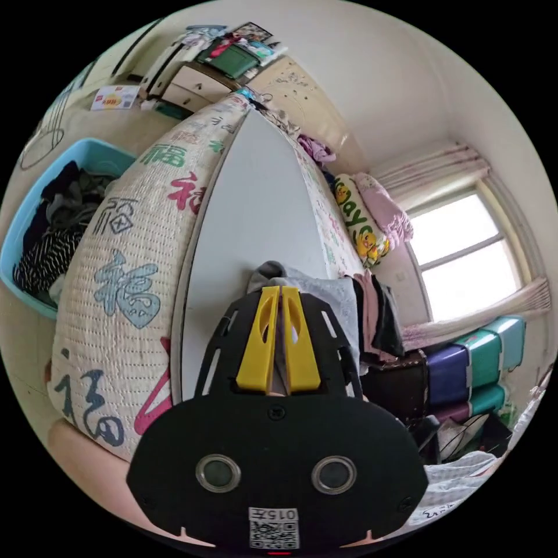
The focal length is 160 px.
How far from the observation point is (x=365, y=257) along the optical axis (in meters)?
1.663

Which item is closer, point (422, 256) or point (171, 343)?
point (171, 343)

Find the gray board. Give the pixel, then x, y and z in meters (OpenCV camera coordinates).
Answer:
(256, 192), at (-0.071, -0.272, 0.432)

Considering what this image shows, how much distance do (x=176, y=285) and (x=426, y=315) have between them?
2299 mm

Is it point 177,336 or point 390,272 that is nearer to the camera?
point 177,336

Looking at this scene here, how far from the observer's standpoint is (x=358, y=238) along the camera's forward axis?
1.539m

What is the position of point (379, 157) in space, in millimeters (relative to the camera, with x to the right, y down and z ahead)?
(1616, -2079, 1889)

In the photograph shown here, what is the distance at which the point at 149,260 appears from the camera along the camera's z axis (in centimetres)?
19.0

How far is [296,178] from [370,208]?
1.108 metres

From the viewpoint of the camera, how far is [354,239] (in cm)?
158.6

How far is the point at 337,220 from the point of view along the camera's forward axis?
1.315 m

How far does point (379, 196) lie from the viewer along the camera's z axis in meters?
1.381

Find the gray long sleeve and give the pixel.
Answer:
(331, 293)

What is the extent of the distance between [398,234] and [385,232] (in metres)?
0.222

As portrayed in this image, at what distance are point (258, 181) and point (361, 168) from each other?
2.646 m

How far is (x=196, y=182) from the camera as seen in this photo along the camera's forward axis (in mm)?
297

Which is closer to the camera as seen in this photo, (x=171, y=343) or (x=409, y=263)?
(x=171, y=343)

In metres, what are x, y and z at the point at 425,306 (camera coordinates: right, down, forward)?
(1.748, 0.256, 1.507)

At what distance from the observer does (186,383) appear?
169mm
